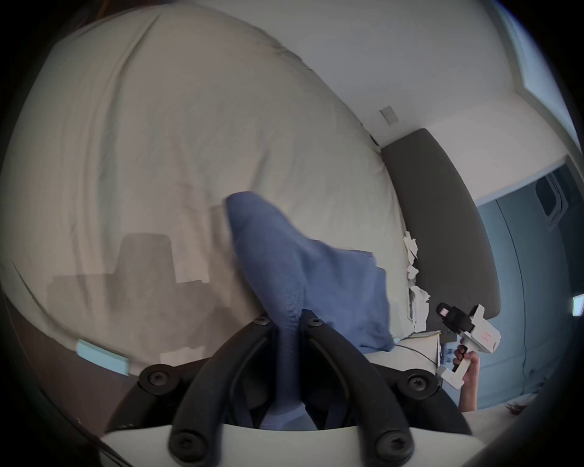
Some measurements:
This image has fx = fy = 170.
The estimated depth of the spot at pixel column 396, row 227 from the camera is 29 in.
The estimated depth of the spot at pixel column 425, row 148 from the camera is 38 in.
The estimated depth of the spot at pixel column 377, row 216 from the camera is 22 in.
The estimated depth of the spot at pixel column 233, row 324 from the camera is 6 in.
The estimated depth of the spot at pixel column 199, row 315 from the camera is 5 in.
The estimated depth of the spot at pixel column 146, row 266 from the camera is 5 in.
